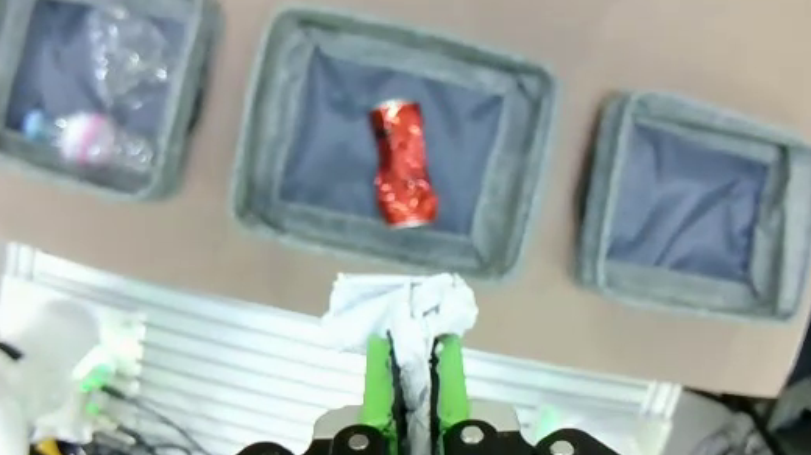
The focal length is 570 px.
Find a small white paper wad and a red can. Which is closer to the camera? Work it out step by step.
Small white paper wad: pixel (404, 304), depth ≈ 14.7 cm
Red can: pixel (401, 162), depth ≈ 55.2 cm
Depths: 14.7 < 55.2
Answer: small white paper wad
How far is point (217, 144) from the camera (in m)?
0.581
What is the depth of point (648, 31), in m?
0.594
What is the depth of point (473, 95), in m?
0.587
